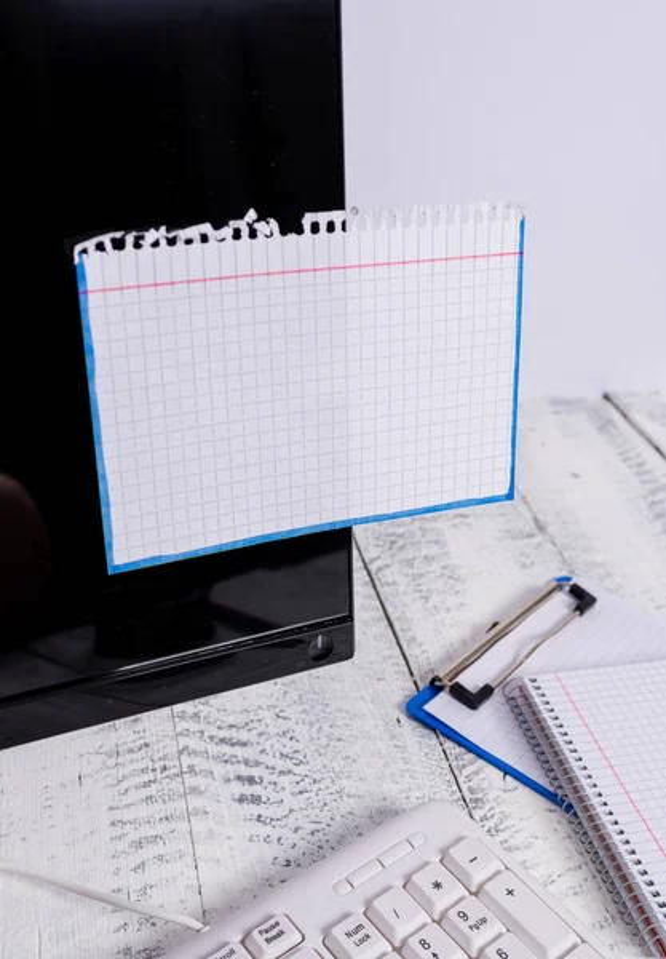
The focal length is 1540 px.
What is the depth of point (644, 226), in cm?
107.5
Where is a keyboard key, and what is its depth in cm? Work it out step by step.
Pixel: (471, 926)
Edges: (452, 908), (491, 942)
Apparent size = √((491 - 452)² + (942 - 908)²) = 52 px
Physical size ≈ 2.1 cm
Depth = focal length × physical size / apparent size = 1540 × 2.1 / 52 = 62.2 cm
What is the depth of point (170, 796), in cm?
71.1
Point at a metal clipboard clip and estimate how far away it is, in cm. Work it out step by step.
Pixel: (503, 632)
Edges: (449, 692), (582, 587)
Apparent size = √((582 - 449)² + (692 - 587)²) = 169 px
Physical size ≈ 8.9 cm
Depth = focal length × physical size / apparent size = 1540 × 8.9 / 169 = 81.1 cm
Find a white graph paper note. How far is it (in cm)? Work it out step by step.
Pixel: (299, 373)
Edges: (95, 424), (519, 322)
Apparent size = √((519 - 95)² + (424 - 322)²) = 436 px
Physical size ≈ 19.5 cm
Depth = focal length × physical size / apparent size = 1540 × 19.5 / 436 = 68.9 cm
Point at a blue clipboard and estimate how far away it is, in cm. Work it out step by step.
Pixel: (467, 744)
Edges: (411, 699), (562, 804)
Apparent size = √((562 - 411)² + (804 - 699)²) = 184 px
Physical size ≈ 9.2 cm
Depth = focal length × physical size / apparent size = 1540 × 9.2 / 184 = 77.0 cm
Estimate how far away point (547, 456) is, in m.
1.026
